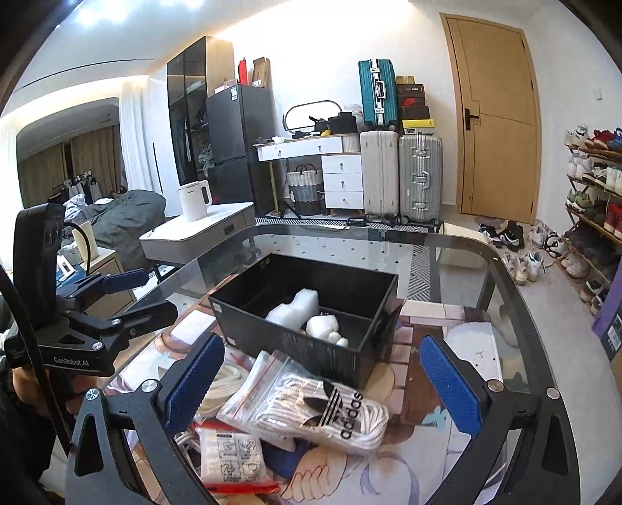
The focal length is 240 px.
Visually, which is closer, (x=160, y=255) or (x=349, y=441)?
(x=349, y=441)

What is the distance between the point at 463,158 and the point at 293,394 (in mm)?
2406

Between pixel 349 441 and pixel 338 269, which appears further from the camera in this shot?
pixel 338 269

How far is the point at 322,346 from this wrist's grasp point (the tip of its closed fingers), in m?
0.05

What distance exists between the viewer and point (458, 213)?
207.5cm

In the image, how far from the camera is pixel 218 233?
46.05 inches

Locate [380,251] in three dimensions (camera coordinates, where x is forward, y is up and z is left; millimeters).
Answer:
(495, 36, -123)

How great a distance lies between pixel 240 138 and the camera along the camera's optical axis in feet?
6.45

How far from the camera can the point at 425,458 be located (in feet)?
0.44

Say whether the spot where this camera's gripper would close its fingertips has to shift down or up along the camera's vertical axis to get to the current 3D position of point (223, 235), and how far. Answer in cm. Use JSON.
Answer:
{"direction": "up", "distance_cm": 21.4}

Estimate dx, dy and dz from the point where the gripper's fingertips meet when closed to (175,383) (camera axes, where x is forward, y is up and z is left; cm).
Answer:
(-6.6, -0.3, 5.2)

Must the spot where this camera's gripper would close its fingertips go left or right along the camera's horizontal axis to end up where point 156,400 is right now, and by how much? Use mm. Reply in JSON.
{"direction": "left", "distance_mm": 55}

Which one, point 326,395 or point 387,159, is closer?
point 326,395

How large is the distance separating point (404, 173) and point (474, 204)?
0.92 m

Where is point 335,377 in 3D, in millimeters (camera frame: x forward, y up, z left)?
(191, -93, -11)

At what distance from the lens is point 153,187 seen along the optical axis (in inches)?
109.07

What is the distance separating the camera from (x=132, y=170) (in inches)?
97.09

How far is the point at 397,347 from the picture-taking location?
0.25 metres

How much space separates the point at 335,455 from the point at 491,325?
25.0 cm

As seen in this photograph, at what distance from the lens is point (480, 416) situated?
5.1cm

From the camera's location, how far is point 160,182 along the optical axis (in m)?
2.68

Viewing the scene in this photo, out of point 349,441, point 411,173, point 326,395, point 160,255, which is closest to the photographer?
point 349,441

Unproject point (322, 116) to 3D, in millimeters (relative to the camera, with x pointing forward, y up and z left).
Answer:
(1982, 1481, 6)

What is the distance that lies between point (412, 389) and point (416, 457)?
0.242 feet

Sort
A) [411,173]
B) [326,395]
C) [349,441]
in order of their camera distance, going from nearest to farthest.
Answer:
[349,441]
[326,395]
[411,173]

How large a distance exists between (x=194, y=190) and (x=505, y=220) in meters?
2.68

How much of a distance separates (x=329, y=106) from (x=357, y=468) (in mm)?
2477
